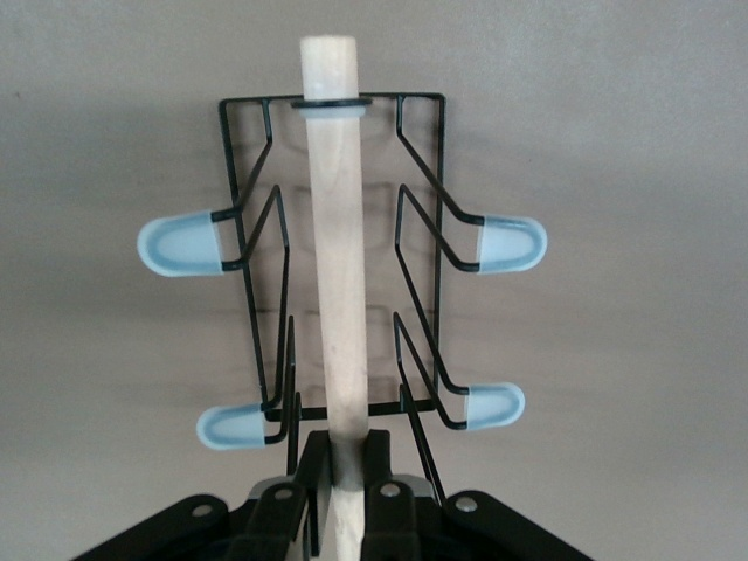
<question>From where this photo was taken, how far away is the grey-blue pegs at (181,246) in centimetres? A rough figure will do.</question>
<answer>14cm.</answer>
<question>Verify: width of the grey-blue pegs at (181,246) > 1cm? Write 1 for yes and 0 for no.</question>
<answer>1</answer>
